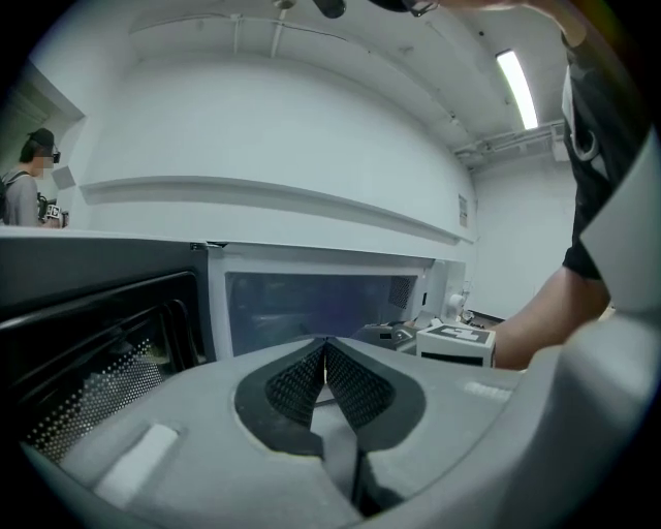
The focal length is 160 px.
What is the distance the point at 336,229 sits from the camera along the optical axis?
4.634 ft

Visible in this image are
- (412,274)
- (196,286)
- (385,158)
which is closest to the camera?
(196,286)

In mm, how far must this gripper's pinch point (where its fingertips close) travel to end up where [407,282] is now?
205

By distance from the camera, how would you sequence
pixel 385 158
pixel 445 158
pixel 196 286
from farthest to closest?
1. pixel 445 158
2. pixel 385 158
3. pixel 196 286

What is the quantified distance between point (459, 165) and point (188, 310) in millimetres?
3781

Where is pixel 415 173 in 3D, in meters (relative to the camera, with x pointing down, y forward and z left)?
(-1.102, 1.628, -1.069)

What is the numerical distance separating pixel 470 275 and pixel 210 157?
4.342 meters

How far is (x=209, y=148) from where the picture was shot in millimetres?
824

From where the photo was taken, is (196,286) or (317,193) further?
(317,193)

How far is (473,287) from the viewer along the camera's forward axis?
2551mm

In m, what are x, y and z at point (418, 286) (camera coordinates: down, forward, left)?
(0.043, 0.249, -0.157)

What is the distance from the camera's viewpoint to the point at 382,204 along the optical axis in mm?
1443

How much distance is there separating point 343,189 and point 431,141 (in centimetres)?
194.9

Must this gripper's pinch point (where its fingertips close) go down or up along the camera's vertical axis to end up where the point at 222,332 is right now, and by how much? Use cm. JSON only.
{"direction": "down", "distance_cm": 2.7}

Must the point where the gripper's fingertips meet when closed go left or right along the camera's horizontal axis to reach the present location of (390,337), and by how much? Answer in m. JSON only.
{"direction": "right", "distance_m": 0.065}

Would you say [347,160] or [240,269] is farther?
[347,160]

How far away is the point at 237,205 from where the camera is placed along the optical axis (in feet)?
3.525

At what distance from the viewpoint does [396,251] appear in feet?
5.667

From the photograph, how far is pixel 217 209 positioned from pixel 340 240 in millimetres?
1071

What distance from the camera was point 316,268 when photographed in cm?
17.8

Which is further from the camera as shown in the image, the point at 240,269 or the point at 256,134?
the point at 256,134

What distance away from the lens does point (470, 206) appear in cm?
236.4

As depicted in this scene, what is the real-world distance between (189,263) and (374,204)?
4.971 feet

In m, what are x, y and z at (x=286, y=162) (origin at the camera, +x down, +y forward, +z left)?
(-0.769, 1.064, 0.328)

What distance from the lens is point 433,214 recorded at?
180.5cm

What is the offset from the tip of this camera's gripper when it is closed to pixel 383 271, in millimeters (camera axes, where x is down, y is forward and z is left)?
(-40, 105, -70)

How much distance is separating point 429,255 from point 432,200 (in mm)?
761
